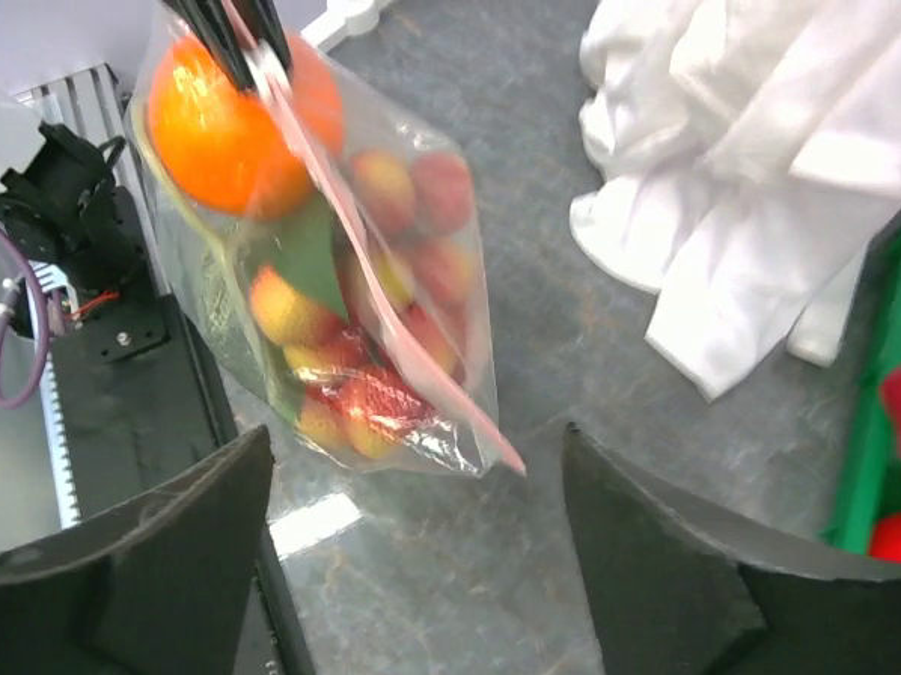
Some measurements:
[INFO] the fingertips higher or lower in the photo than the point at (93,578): higher
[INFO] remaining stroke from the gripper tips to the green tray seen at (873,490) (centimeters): 9
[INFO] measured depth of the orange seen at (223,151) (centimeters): 21
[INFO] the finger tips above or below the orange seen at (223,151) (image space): below
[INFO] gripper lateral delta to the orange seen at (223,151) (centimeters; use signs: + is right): -7
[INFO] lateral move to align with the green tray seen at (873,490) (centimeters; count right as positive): 27
